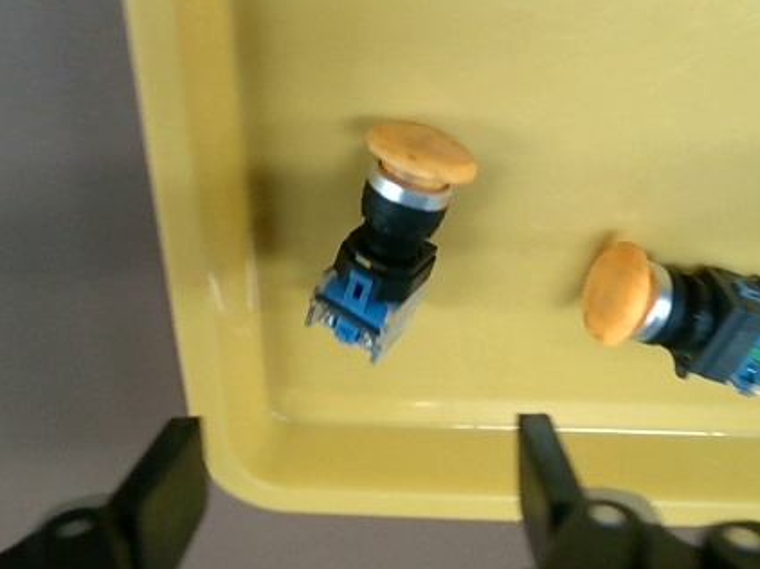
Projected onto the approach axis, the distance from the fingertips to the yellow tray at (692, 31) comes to 0.078 meters.
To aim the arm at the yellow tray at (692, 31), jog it 0.106 meters to the right and 0.103 meters up.
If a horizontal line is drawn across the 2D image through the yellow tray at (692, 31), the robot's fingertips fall below it.
